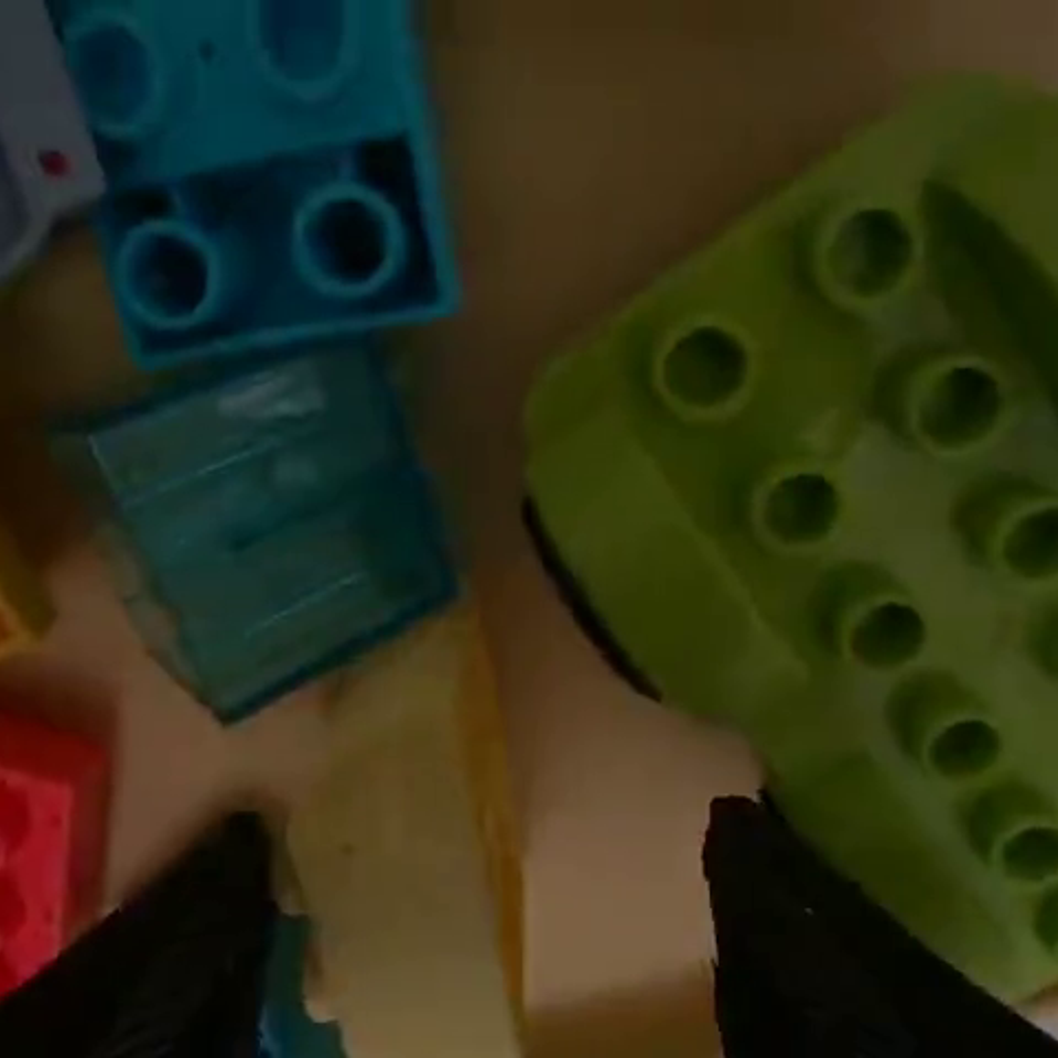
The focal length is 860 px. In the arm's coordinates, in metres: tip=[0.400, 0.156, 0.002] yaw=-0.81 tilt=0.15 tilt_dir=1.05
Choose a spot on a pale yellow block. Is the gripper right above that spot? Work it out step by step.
Pale yellow block: pixel (402, 871)
Going straight down, the gripper lands at: (495, 849)
Gap right in the image ≈ -0.008 m
Gap up in the image ≈ 0.005 m (measured in the arm's xy plane; from this camera angle, the point appears below the landing spot)
Image right, in the arm's axes = (cos(yaw), sin(yaw)) = (cos(-0.81), sin(-0.81)) = (0.689, -0.724)
Image up, in the arm's axes = (-sin(yaw), cos(yaw)) = (0.724, 0.689)
Move = gap right * image right + gap up * image up = -0.008 * (0.689, -0.724) + 0.005 * (0.724, 0.689) = (-0.002, 0.009) m
New position = tip + move = (0.400, 0.156) + (-0.002, 0.009) = (0.398, 0.165) m
Length of the move = sqrt((-0.002)^2 + 0.009^2) = 0.009 m
Lined up (within 0.02 m)? 0.009 < 0.02, so yes
